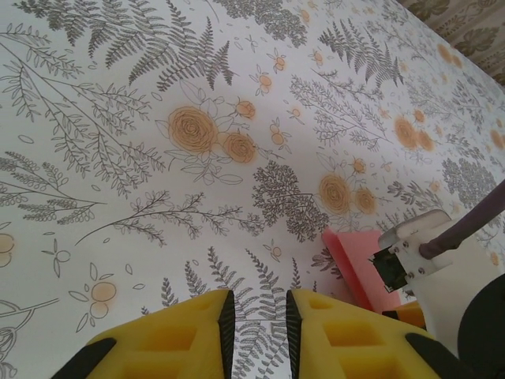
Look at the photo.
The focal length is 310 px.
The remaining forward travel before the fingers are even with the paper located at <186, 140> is 16 cm.
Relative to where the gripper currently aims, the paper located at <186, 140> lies 5 cm left and 0 cm up.
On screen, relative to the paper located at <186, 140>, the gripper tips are lower.
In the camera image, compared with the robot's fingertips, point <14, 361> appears lower.
